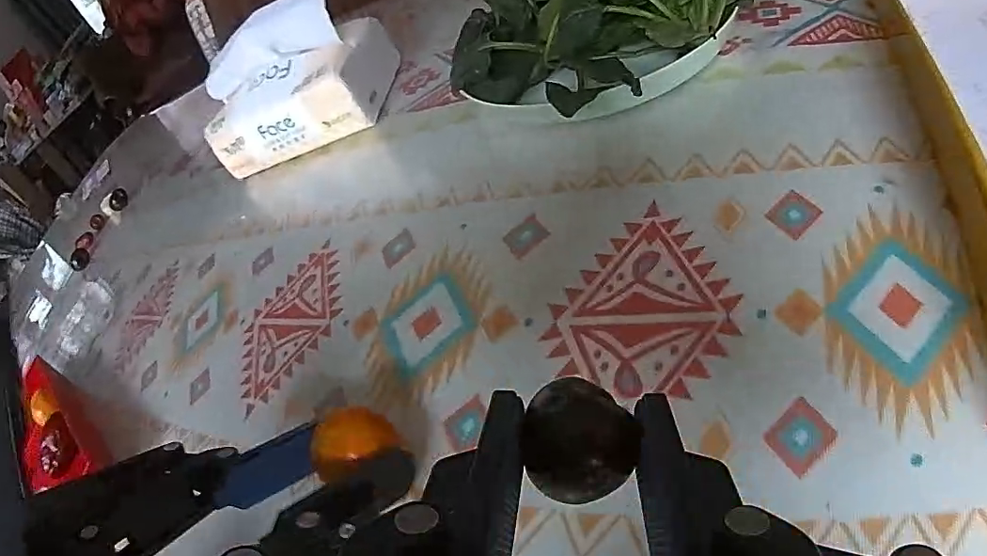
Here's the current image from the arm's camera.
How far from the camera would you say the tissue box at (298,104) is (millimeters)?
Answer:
It's about 355 mm away.
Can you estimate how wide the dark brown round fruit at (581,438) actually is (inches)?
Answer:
I'd put it at 1.1 in.
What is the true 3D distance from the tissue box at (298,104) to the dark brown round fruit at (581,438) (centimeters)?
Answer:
Somewhere around 33.9 cm.
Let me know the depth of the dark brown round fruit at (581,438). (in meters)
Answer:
Around 0.114 m.
